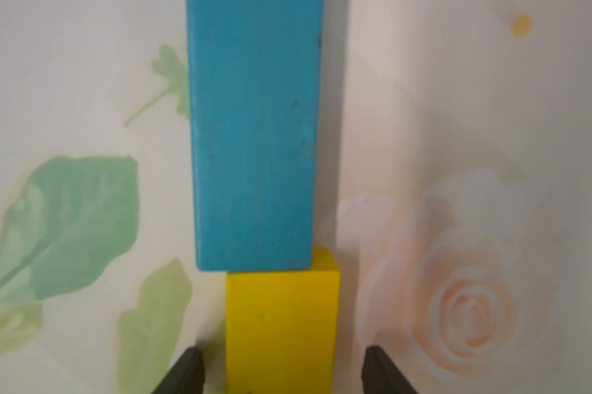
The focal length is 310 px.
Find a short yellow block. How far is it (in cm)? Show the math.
Pixel: (282, 346)
Edge pixels: (225, 345), (335, 345)
Span in pixels = 335 - 225 = 110 px
Physical span ≈ 2.9 cm
Depth = focal length · physical span / span in pixels = 310 · 2.9 / 110 = 8.2 cm
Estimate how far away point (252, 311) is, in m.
0.08
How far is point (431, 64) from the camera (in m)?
0.09
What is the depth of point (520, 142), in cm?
9.4
